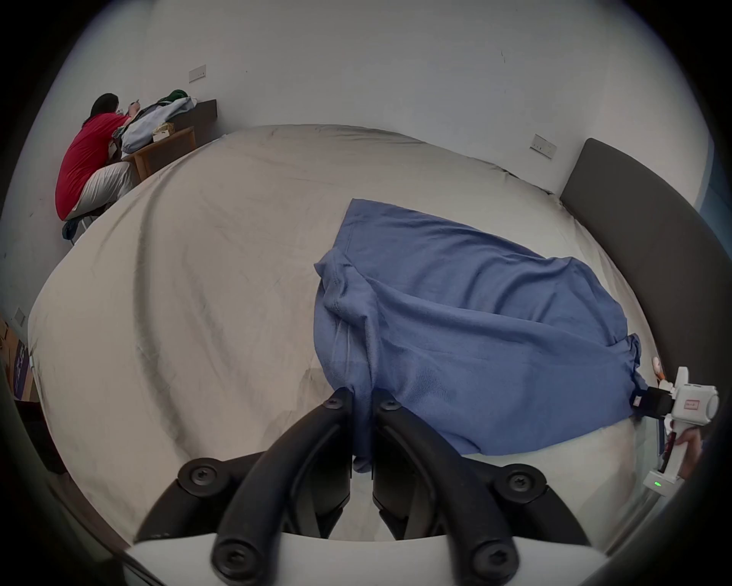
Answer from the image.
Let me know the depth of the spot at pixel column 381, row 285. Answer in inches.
About 8.4 in

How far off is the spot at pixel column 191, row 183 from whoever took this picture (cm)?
About 38.5 cm

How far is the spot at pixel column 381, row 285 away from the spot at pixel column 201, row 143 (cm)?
About 151.9 cm

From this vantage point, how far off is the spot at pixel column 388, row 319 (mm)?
About 196 mm

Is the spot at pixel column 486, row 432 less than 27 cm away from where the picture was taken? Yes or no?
Yes

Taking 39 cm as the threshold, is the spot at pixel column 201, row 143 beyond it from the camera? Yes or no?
Yes

